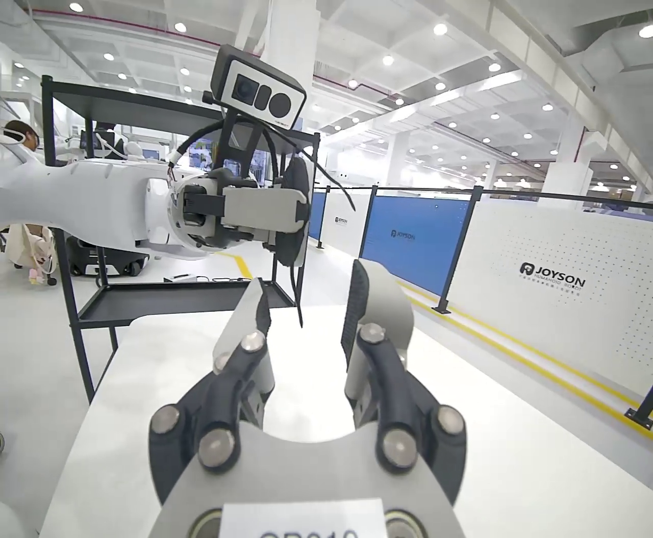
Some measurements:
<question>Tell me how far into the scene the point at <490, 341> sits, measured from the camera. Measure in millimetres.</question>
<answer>approximately 1620 mm</answer>
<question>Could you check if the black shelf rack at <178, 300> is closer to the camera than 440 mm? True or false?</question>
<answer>false</answer>
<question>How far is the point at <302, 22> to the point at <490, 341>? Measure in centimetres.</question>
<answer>approximately 336.3 cm</answer>
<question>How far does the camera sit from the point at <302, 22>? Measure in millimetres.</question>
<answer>approximately 2351 mm</answer>
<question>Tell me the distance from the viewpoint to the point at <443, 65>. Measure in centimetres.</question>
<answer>approximately 308.3 cm</answer>
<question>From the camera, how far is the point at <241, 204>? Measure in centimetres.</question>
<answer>approximately 13.2 cm</answer>
